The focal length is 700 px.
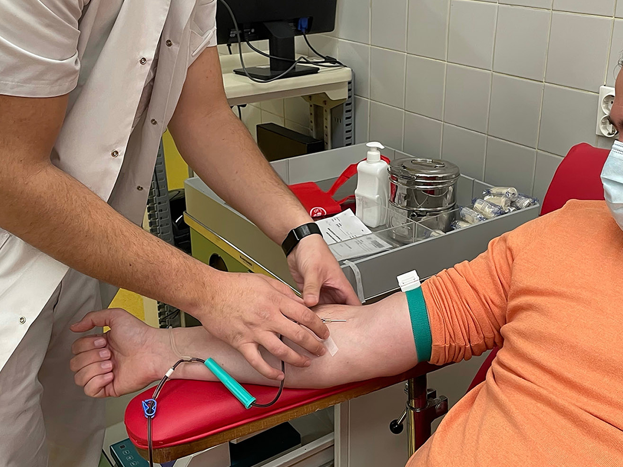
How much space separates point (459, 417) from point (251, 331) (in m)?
0.36

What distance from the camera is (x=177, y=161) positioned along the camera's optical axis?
3.14 metres

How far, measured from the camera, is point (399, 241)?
1.60 metres

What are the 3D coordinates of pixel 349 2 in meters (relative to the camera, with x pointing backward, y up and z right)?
(-2.21, 0.72, 0.12)

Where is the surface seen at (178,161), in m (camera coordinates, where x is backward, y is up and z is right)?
(-3.13, 0.31, -0.58)

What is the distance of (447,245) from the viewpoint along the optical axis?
153cm

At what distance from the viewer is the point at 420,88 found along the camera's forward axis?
203 centimetres

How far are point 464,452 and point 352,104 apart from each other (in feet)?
4.89

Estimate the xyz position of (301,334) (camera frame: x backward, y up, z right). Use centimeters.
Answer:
(-106, -15, -1)

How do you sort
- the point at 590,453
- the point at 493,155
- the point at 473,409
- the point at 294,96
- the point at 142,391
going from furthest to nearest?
the point at 294,96
the point at 493,155
the point at 142,391
the point at 473,409
the point at 590,453

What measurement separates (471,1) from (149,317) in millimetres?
1480

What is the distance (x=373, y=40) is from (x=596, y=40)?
78 centimetres

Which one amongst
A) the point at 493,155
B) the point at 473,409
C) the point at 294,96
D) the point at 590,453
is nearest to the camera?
the point at 590,453

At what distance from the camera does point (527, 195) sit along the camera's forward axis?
1781 mm

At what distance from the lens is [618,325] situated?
0.97 meters

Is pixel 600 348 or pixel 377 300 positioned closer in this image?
pixel 600 348

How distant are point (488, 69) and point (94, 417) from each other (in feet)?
4.10

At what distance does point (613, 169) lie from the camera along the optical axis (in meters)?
1.00

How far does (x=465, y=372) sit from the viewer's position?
1.60 m

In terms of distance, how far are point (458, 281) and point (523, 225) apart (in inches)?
5.7

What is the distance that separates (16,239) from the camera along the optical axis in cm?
109

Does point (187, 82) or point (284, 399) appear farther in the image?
point (187, 82)
